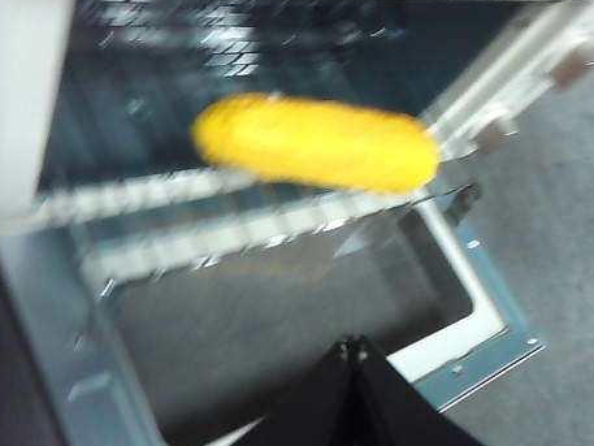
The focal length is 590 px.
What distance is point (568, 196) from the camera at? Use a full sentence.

The camera depth at point (568, 196) is 565 millimetres.

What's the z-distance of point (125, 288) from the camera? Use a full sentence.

Point (125, 288) sits 328 millimetres from the camera.

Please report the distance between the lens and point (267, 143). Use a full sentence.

The camera is separated from point (267, 143) by 292 millimetres.

